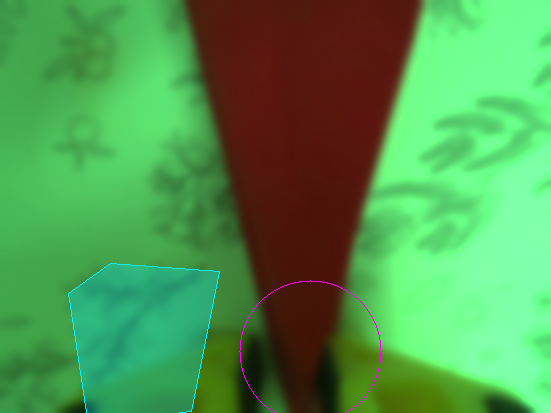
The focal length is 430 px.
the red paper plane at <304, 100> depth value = 3 in
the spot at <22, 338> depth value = 4 in
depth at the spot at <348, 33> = 3 in
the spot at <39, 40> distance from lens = 3 in
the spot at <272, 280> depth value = 3 in
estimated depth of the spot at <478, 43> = 3 in
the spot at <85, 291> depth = 4 in
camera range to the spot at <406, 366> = 3 in
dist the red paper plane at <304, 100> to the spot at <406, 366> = 2 in
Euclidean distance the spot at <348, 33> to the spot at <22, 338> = 4 in
